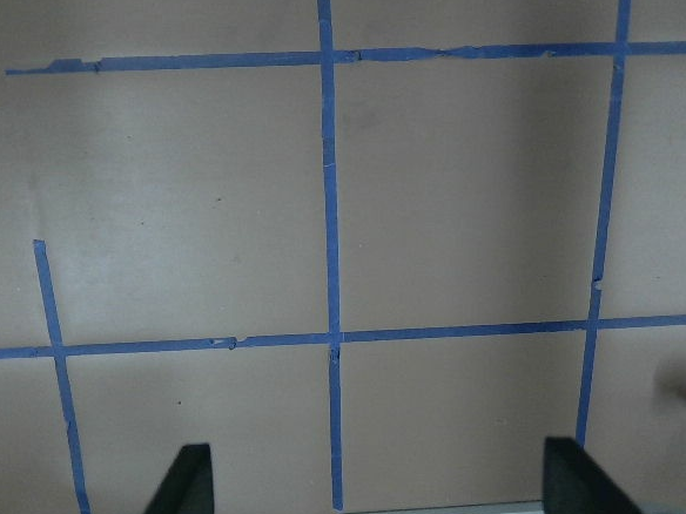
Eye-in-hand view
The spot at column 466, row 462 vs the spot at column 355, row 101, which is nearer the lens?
the spot at column 355, row 101
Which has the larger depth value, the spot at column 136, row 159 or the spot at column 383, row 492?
the spot at column 383, row 492
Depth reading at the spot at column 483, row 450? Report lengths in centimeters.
53.8 centimeters
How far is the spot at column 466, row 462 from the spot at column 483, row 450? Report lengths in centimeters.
2.1 centimeters
